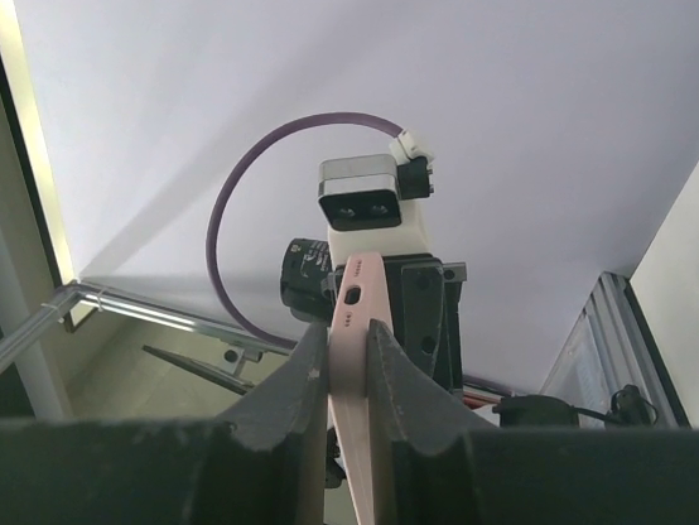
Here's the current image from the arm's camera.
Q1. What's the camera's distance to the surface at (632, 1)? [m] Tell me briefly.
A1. In this image, the depth of the surface at (632, 1) is roughly 0.539 m.

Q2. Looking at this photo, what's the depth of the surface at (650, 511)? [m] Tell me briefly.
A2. In this image, the depth of the surface at (650, 511) is roughly 0.030 m.

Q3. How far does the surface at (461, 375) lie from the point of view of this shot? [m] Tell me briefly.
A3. Along the camera's viewing axis, the surface at (461, 375) is 0.292 m out.

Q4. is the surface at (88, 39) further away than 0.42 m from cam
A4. yes

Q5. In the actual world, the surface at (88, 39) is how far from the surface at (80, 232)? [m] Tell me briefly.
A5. Going straight from the surface at (88, 39) to the surface at (80, 232) covers 0.369 m.

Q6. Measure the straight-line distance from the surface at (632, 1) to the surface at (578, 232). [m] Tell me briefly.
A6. As the crow flies, the surface at (632, 1) to the surface at (578, 232) is 0.294 m.

